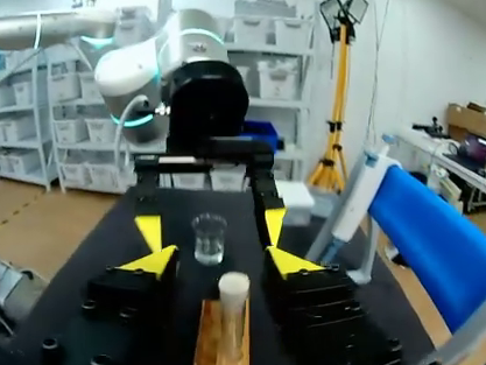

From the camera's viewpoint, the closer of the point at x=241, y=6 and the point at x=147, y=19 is the point at x=147, y=19.
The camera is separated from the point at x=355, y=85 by 2.2 m.
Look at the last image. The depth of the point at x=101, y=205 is 2.0 m.
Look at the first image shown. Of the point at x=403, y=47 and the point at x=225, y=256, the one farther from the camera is the point at x=403, y=47.
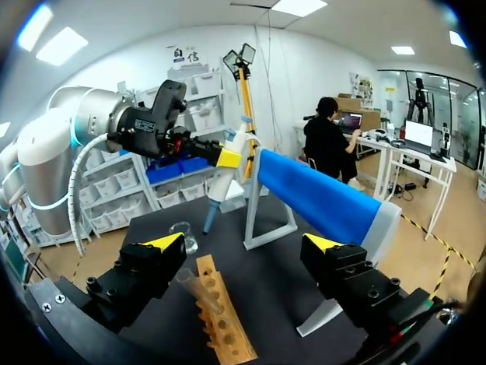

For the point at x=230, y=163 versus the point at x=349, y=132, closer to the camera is the point at x=230, y=163.
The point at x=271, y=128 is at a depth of 2.5 m.
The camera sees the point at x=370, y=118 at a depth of 2.2 m.
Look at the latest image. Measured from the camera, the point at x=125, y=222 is 1.7 m away.
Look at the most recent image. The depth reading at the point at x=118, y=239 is 1.6 m.
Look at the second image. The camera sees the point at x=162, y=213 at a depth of 0.7 m.
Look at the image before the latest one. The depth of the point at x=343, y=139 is 2.4 m.
